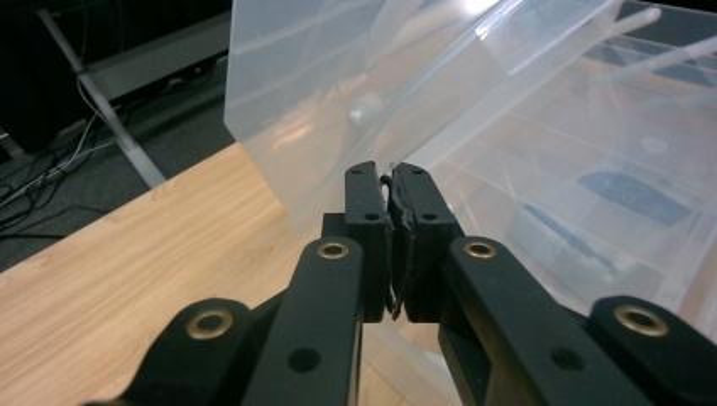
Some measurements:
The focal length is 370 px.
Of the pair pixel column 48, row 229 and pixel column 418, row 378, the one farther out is pixel column 48, row 229.
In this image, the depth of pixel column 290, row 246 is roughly 356 millimeters.
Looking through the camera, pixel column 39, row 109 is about 1579 millimeters away.
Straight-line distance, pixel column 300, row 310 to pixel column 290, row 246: 302 millimeters.
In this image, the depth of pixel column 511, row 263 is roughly 72 millimeters.
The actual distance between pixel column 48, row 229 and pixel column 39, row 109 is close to 614 millimeters.
